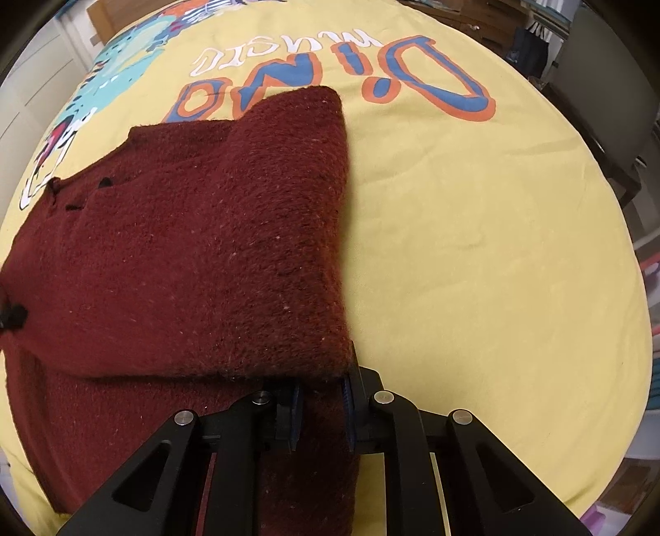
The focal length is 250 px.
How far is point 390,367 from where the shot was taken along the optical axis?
0.120 m

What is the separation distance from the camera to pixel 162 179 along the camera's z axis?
141 mm

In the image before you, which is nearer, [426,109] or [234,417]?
[234,417]

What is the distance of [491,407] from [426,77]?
299 mm

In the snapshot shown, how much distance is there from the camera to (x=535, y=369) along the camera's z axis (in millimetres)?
111

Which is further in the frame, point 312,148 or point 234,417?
point 312,148

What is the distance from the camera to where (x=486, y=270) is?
130mm

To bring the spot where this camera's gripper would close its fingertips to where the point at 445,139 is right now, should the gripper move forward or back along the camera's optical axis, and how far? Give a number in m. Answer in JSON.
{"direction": "forward", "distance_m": 0.027}

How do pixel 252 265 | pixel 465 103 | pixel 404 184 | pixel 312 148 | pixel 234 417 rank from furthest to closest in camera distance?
1. pixel 465 103
2. pixel 404 184
3. pixel 312 148
4. pixel 252 265
5. pixel 234 417

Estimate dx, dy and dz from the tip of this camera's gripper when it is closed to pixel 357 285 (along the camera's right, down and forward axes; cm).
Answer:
(1.5, -3.4, 0.2)

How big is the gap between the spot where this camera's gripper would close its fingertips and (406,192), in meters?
0.104

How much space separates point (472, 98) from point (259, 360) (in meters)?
0.289

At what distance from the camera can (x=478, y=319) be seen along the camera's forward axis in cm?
12.3

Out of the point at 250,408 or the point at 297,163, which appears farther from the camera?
the point at 297,163

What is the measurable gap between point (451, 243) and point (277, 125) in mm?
123

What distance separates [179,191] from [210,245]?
5.8 cm

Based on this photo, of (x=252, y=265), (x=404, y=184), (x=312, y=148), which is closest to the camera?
(x=252, y=265)

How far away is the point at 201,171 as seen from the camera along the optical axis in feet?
0.454

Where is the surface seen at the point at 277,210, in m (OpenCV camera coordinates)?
(-0.021, -0.031, 0.109)

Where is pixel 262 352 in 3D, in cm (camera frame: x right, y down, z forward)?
(-2.3, 2.6, 8.8)

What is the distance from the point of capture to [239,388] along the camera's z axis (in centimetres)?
10.9

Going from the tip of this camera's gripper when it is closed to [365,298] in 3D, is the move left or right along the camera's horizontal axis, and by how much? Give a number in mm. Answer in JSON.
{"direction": "right", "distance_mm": 19}

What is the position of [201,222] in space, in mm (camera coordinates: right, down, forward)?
(-67, -31, 123)

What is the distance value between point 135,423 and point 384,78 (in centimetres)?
32.5

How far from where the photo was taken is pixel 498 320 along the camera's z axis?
12.2 cm

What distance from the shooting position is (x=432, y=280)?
13.0 cm

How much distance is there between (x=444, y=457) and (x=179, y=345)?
0.121 metres
